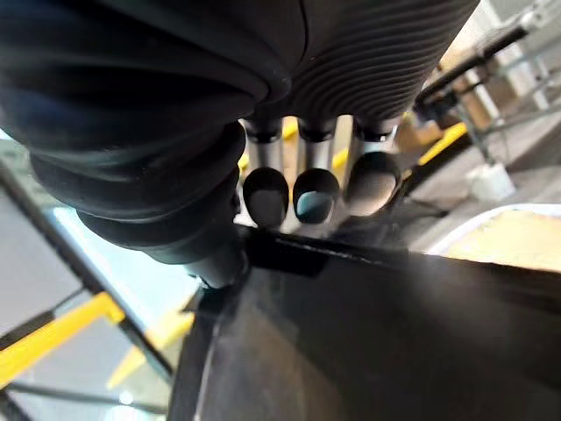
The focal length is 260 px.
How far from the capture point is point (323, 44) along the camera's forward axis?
0.059 metres

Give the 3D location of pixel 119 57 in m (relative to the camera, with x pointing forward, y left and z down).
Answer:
(0.038, 0.022, -0.024)

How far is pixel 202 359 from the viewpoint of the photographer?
14.7 centimetres

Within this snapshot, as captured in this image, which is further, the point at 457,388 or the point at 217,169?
the point at 457,388

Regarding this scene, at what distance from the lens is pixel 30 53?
0.113 ft

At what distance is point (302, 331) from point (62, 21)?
0.391ft

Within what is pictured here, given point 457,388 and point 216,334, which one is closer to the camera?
point 457,388

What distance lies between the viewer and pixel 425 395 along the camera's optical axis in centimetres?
9.2

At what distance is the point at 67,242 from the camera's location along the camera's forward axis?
768 mm

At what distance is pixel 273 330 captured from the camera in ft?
0.413

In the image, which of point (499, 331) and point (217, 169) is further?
point (499, 331)

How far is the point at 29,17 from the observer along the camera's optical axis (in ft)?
0.112

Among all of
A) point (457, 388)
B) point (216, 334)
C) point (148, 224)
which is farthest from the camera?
point (216, 334)

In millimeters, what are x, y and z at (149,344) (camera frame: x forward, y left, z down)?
(821, 387, 378)

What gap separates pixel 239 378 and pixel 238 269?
2.81 inches

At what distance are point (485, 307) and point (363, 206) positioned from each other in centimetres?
5.5

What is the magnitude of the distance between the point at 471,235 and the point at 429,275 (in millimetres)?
243

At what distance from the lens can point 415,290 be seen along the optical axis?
0.330ft

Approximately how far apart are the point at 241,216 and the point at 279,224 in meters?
0.020

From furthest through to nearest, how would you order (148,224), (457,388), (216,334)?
(216,334) > (457,388) > (148,224)

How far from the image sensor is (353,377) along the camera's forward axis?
4.10 inches

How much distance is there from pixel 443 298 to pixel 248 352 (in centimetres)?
9.0

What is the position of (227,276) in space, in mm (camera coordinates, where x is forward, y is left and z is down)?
(92, 16, 19)
